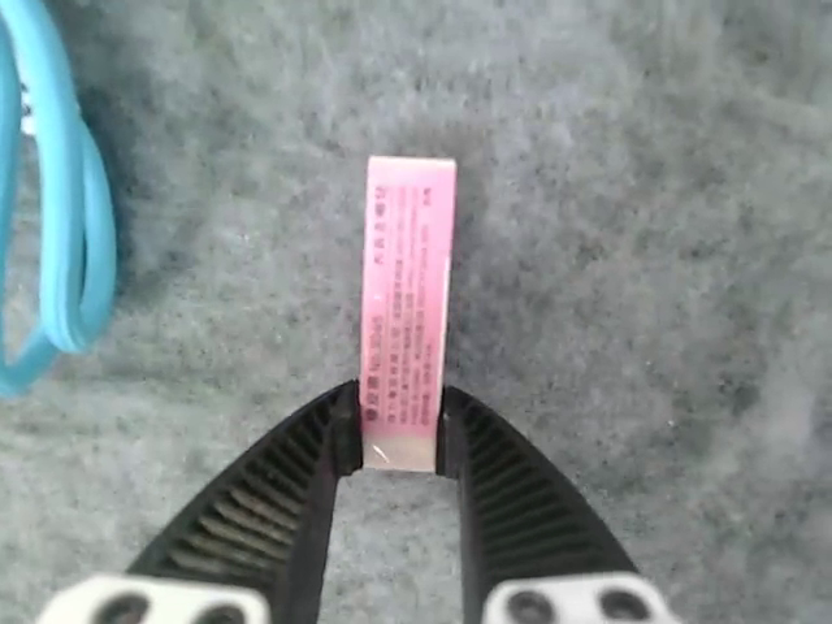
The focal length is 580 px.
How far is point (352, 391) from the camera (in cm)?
12.0
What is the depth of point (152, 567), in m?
0.078
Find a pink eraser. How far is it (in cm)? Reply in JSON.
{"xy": [407, 286], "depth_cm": 11.1}
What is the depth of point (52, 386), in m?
0.126
